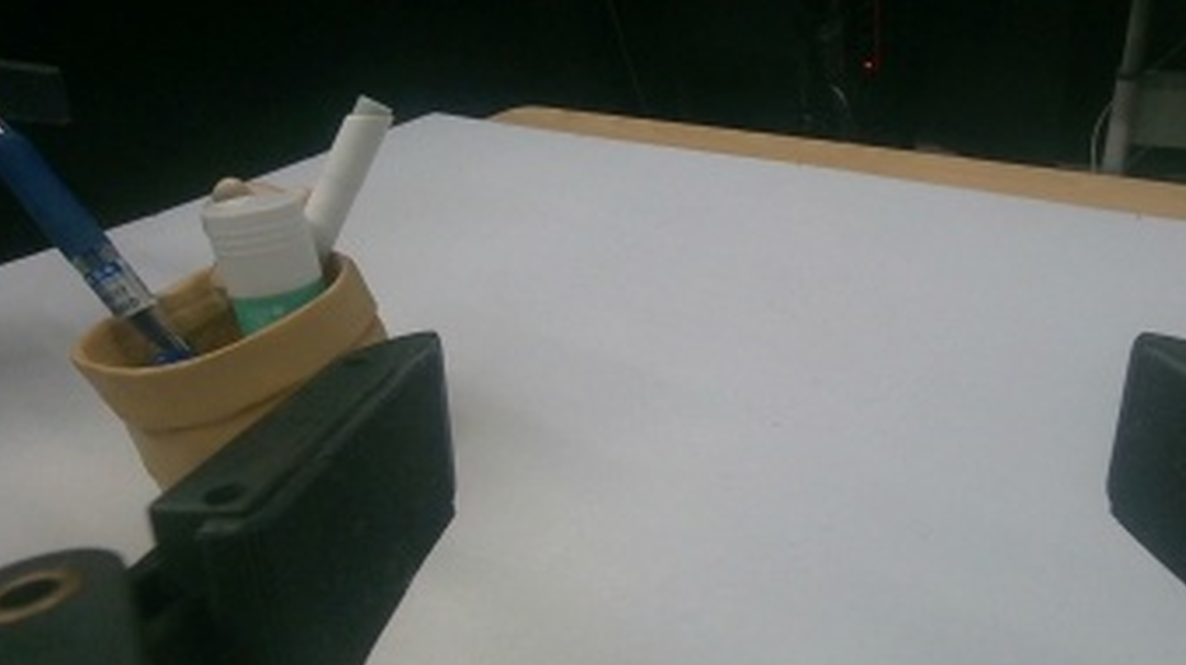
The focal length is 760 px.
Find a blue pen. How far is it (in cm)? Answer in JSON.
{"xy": [71, 225], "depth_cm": 21.7}
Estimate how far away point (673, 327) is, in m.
0.338
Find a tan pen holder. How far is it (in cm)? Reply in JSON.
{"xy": [183, 404], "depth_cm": 20.3}
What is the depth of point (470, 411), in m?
0.301
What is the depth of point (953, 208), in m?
0.413
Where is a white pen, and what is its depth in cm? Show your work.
Position in the image: (365, 127)
Edge pixels: (315, 234), (375, 103)
Apparent span = √((375 − 315)² + (234 − 103)²) = 144 px
Actual span ≈ 4.5 cm
Depth = focal length × actual span ÷ apparent span = 760 × 4.5 ÷ 144 = 23.8 cm
